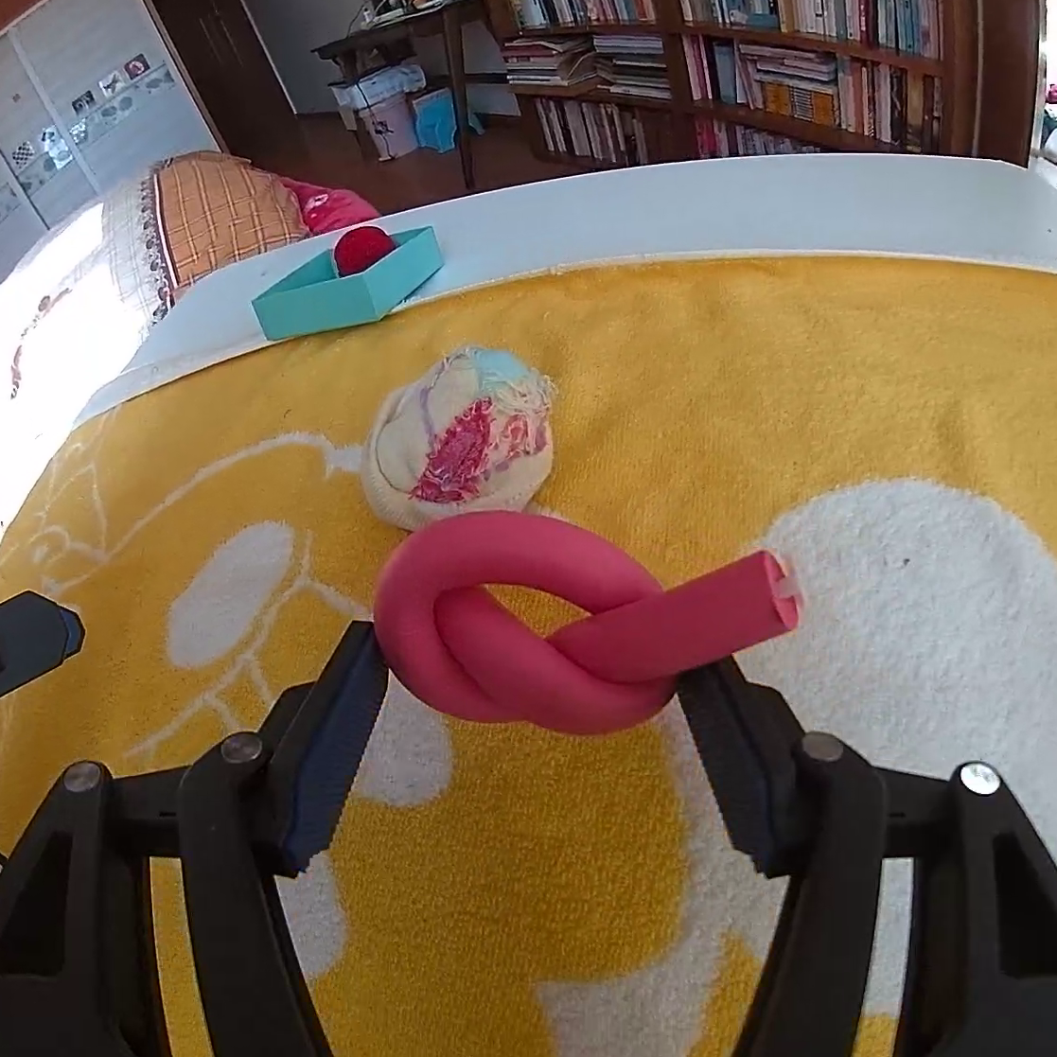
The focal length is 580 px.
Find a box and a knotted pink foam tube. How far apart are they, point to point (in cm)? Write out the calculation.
Box: pixel (312, 299), depth ~ 29.0 cm
Knotted pink foam tube: pixel (601, 675), depth ~ 10.3 cm
Offset across the image ~ 18.8 cm
Depth offset = 29.0 - 10.3 = 18.7 cm
Distance = sqrt(offset across the image**2 + depth offset**2) = sqrt(18.8**2 + 18.7**2) = 26.5 cm
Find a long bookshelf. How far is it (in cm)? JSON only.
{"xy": [948, 115], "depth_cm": 80.9}
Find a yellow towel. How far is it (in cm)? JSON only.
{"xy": [1027, 500], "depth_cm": 13.9}
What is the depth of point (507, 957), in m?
0.107
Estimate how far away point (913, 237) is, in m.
0.249
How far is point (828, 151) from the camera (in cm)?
116.0
